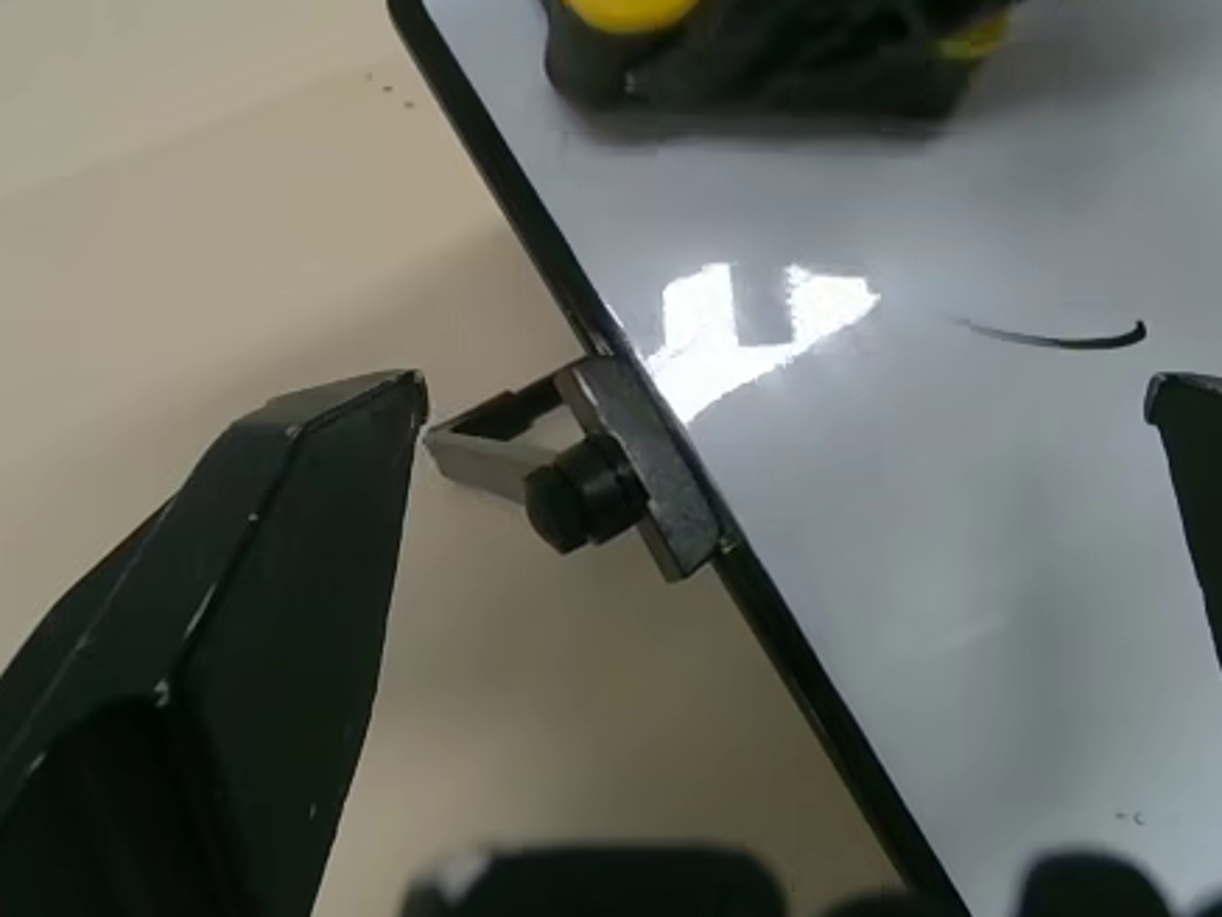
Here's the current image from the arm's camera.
- Is the small black knob more than 4 cm wide, edge to edge? Yes or no?
- no
